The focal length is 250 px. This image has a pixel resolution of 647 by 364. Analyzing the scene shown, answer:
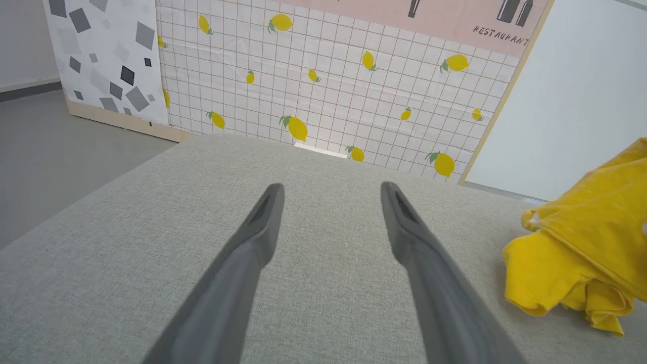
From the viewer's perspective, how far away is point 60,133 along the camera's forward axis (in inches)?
39.58

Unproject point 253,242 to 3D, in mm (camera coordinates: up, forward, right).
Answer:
(-22, 77, -22)

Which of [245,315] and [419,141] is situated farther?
[419,141]

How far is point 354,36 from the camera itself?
0.780m

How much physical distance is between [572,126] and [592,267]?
109.2 cm

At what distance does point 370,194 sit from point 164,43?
984 millimetres

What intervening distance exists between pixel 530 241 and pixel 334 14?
78.3cm

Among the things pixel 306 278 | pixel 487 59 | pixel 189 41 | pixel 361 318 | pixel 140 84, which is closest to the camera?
pixel 361 318

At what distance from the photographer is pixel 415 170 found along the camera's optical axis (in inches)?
37.50

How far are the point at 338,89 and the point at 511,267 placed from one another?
751 millimetres

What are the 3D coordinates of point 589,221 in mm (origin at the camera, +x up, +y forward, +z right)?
(-45, 211, 242)

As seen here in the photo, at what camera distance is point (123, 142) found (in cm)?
103.0

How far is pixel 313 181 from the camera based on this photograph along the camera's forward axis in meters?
0.362

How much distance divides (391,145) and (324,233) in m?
0.727

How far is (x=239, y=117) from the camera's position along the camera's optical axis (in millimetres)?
980

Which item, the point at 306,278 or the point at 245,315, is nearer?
the point at 245,315

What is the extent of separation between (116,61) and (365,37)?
0.982 m

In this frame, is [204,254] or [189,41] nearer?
[204,254]

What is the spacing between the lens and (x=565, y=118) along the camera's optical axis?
935mm

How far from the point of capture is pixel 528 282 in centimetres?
21.9

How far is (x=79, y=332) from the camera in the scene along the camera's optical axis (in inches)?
6.35

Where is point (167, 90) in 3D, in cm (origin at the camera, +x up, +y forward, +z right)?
(33.0, 97.8, -62.5)

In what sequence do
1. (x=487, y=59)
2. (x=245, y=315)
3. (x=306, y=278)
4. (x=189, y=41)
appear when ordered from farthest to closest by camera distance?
1. (x=189, y=41)
2. (x=487, y=59)
3. (x=306, y=278)
4. (x=245, y=315)
